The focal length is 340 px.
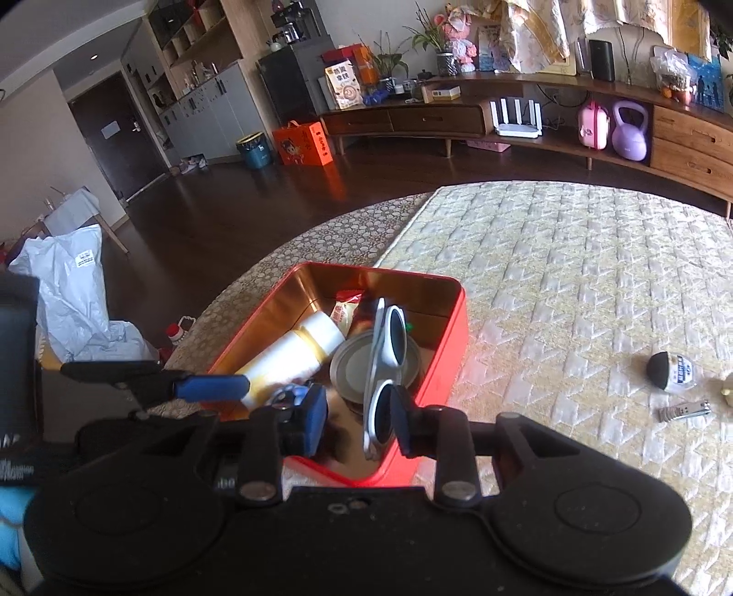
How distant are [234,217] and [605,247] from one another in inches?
81.93

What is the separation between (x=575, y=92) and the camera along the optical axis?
3.919 feet

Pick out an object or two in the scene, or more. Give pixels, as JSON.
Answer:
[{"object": "small bottle", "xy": [676, 372]}]

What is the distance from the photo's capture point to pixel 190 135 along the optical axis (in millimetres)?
3356

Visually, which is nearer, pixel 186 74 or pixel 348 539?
pixel 348 539

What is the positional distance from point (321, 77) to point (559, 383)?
229.4 centimetres

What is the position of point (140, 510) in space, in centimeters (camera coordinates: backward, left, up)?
(-4.4, 3.9, -3.5)

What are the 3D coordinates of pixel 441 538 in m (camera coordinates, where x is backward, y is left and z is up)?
(-0.045, -0.013, -0.036)

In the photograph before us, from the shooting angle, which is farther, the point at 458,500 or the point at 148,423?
the point at 148,423

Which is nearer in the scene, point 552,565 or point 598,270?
point 552,565

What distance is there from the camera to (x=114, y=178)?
144.34 inches

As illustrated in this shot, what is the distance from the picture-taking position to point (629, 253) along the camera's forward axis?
0.309 m

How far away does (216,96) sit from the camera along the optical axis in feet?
8.263

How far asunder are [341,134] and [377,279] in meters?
2.081

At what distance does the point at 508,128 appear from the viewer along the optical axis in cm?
141.6

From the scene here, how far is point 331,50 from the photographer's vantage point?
5.821 ft

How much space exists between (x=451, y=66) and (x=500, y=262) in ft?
5.343

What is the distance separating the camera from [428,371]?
0.218 m
